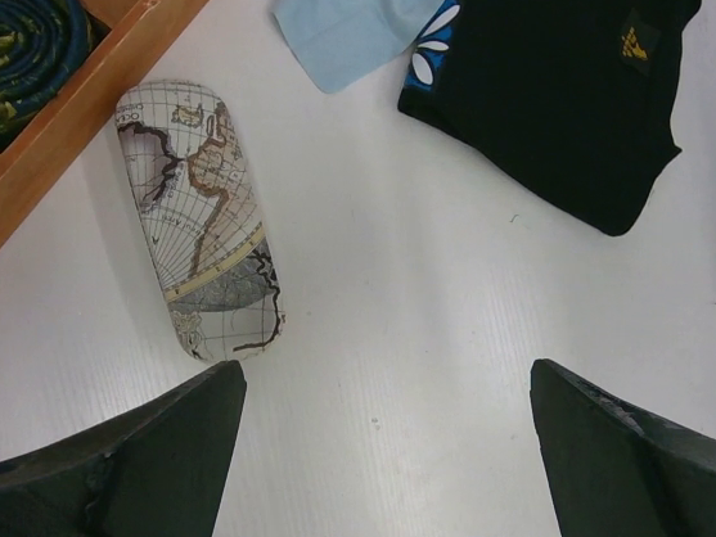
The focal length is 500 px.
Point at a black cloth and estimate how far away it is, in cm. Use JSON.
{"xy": [557, 85], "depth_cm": 36.2}
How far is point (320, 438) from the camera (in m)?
0.312
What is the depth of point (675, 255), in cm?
41.8
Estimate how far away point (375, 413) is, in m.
0.325
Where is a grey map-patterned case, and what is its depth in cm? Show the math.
Position in the image: (194, 195)
Opposite edges: (161, 81), (242, 357)
Size in pixels = sqrt((242 - 161)**2 + (357 - 81)**2) = 288 px
True size ~ 15.3 cm
Distance = focal length * true size / size in pixels = 500 * 15.3 / 288 = 26.6 cm
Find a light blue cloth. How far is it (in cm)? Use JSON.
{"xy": [342, 37], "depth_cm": 33.1}
